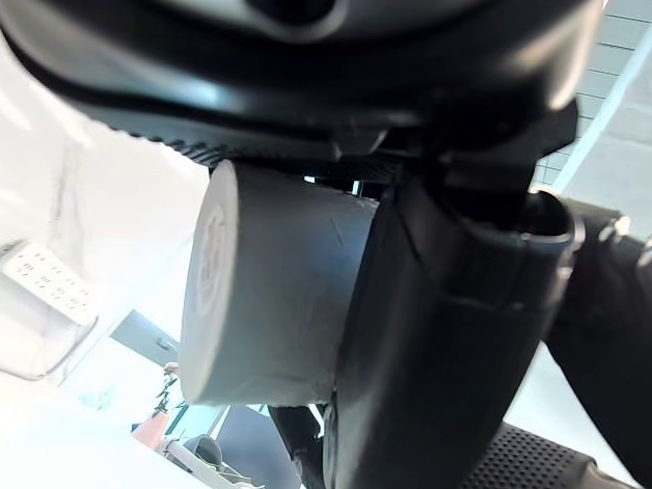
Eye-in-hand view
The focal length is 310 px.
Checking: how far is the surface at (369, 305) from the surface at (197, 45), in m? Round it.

Somewhere around 0.06 metres.

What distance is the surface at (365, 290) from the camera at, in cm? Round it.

I'd estimate 7 centimetres.

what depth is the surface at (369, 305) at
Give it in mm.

Estimated at 68 millimetres.

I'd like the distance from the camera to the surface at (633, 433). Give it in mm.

The camera is 72 millimetres from the surface at (633, 433).

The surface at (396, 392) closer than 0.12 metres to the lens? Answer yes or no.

yes

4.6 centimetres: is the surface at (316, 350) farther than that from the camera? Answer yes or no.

yes

